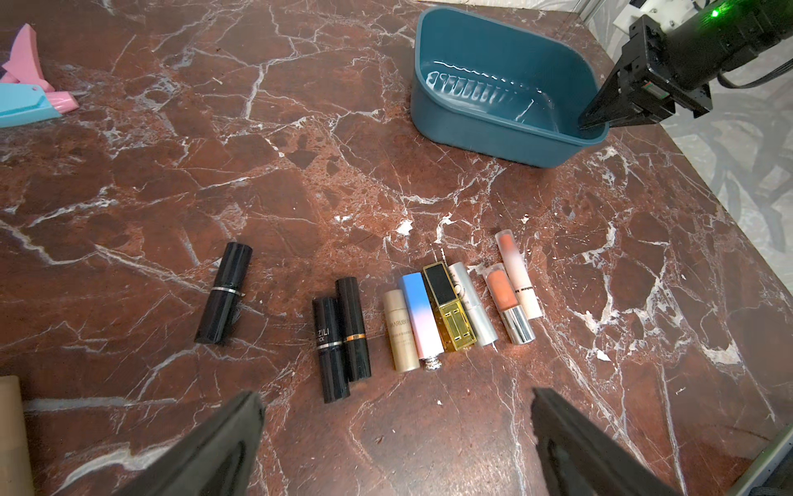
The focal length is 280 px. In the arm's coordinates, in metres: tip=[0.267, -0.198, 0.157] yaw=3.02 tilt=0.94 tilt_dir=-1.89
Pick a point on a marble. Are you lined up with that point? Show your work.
Marble: pixel (240, 129)
Spot straight below the gripper: (350, 395)
Offset right in the image ≈ -0.129 m
Offset up in the image ≈ 0.234 m
Image right, in the arm's axes = (cos(yaw), sin(yaw)) = (cos(3.02), sin(3.02)) = (-0.993, 0.121)
Image up, in the arm's axes = (-sin(yaw), cos(yaw)) = (-0.121, -0.993)
Move = offset right × image right + offset up × image up = -0.129 × (-0.993, 0.121) + 0.234 × (-0.121, -0.993) = (0.100, -0.248) m
Goal = tip + move = (0.267, -0.198) + (0.100, -0.248) = (0.367, -0.446) m
Distance to move = √(0.100² + (-0.248)²) = 0.267 m
Lined up (within 0.02 m)? 0.267 ≥ 0.02, so no
